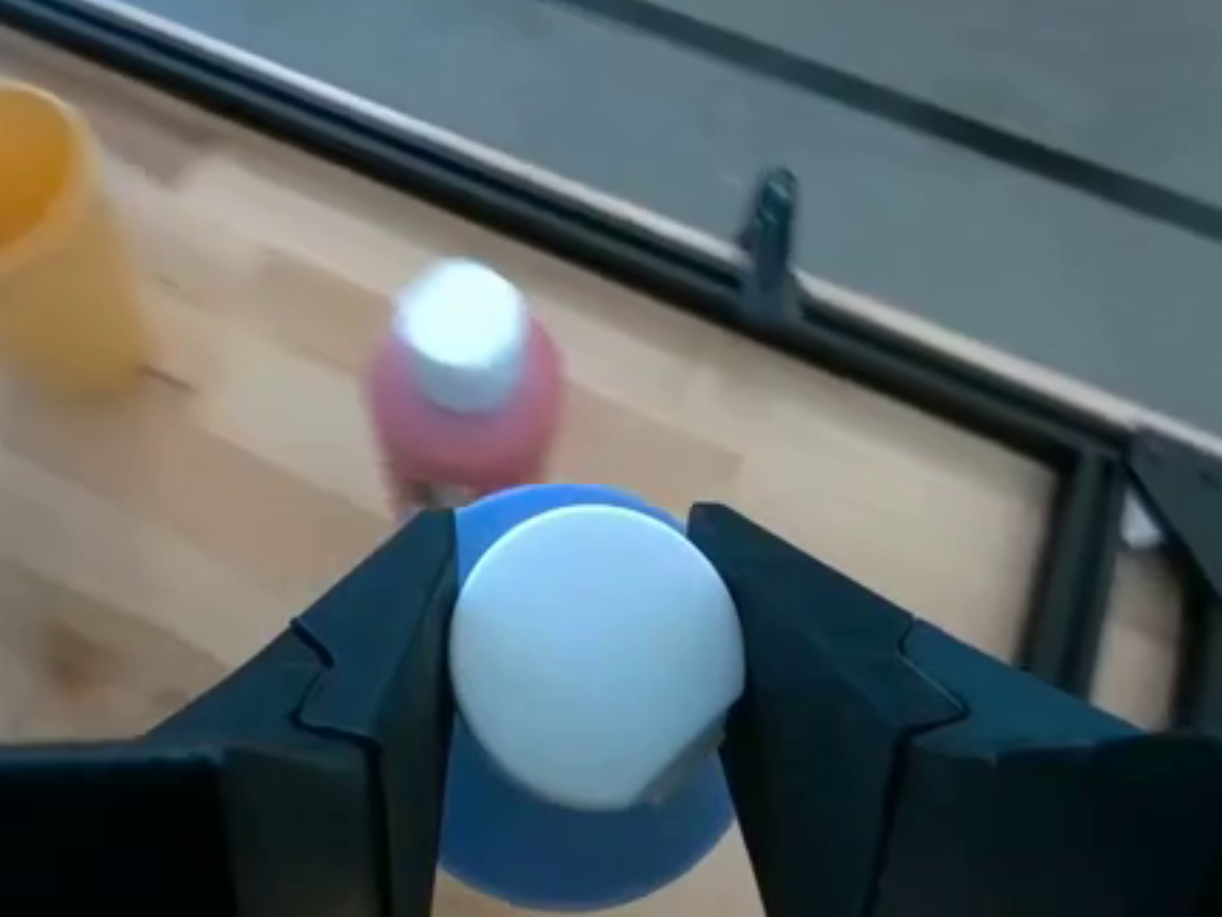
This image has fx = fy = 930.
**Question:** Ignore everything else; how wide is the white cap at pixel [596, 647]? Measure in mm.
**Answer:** 26mm.

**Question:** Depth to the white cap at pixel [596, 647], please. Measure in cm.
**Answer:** 8.2cm.

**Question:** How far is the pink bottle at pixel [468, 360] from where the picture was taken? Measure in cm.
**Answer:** 20.1cm.

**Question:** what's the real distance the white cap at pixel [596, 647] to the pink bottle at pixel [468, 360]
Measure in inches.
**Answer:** 4.9in.

